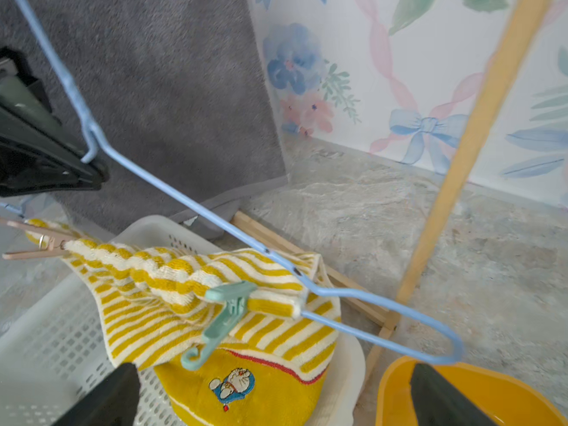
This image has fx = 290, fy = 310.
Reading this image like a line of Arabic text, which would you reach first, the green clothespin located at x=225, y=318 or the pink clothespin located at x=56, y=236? the green clothespin
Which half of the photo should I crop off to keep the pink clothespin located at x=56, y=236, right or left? right
